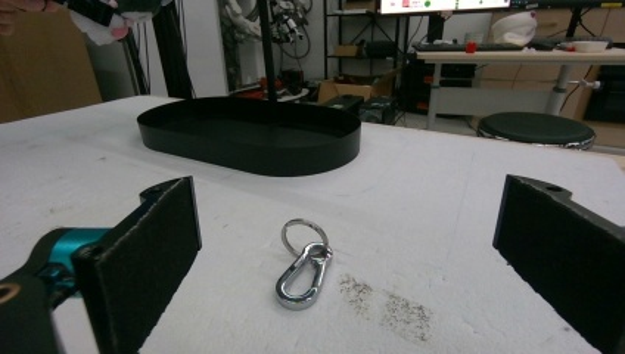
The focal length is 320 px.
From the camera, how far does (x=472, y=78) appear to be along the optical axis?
7.417 feet

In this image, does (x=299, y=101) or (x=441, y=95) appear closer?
(x=441, y=95)

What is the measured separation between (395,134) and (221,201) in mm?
237

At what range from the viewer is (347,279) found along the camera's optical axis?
0.599ft

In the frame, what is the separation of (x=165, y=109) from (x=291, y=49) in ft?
10.843

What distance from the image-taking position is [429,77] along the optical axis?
265.1 cm

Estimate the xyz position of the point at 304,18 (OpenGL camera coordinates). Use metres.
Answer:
(-0.081, 1.610, -3.256)

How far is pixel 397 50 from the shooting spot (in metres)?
2.891

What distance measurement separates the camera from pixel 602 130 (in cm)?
200.4

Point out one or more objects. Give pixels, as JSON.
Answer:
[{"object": "key ring", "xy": [302, 269]}]

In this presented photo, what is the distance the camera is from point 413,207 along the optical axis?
249mm

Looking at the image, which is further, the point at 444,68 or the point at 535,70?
the point at 444,68

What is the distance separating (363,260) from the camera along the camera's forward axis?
7.73 inches

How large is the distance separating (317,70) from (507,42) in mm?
2280

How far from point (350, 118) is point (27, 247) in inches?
12.47

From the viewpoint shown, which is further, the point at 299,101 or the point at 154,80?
the point at 299,101

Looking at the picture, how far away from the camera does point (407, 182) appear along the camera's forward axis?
287 mm

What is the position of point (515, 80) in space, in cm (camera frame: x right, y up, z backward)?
(131.6, 62.3, -206.4)
